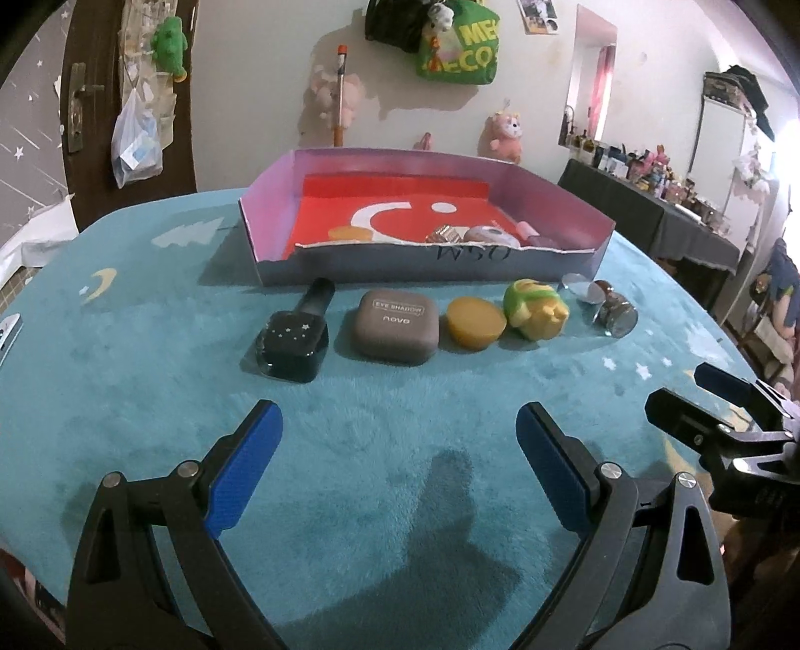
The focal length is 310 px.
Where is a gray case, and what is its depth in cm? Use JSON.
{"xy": [395, 326], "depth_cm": 16.5}
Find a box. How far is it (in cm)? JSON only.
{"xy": [579, 231], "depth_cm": 27.9}
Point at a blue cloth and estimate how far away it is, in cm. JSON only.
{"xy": [398, 520], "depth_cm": 10.3}
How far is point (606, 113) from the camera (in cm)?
109.0
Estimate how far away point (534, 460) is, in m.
0.09
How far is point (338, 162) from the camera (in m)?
0.35
